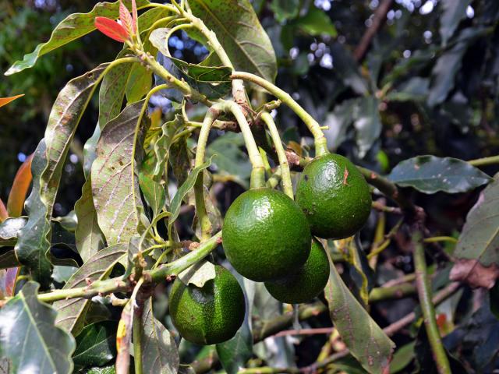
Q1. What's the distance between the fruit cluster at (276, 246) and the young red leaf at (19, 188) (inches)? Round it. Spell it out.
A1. thirteen inches

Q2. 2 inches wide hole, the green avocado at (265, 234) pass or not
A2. nope

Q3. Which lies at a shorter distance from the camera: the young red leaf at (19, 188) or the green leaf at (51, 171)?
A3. the green leaf

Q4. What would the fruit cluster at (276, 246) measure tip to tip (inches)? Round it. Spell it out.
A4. seven inches

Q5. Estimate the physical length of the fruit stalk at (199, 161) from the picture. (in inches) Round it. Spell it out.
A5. four inches

